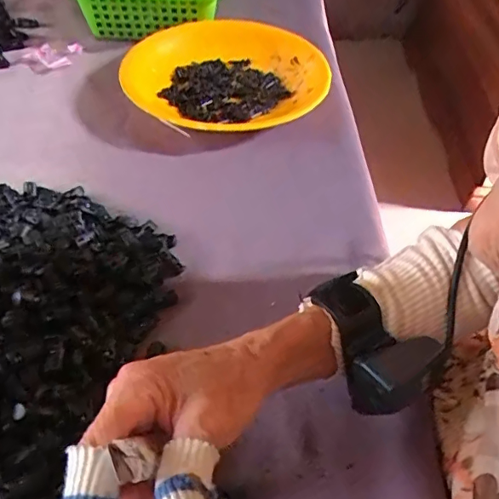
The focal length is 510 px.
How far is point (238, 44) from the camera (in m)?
0.598
